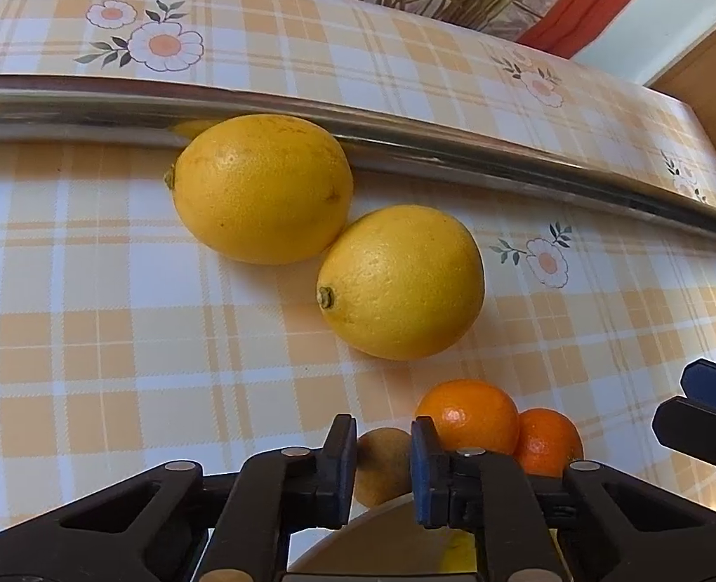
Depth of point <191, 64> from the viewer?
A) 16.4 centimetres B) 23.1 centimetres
B
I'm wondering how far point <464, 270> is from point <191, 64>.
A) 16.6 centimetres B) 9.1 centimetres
A
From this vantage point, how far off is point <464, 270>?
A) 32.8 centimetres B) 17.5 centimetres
B
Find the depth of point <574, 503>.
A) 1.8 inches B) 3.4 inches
B
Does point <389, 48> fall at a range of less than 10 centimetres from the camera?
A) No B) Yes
A
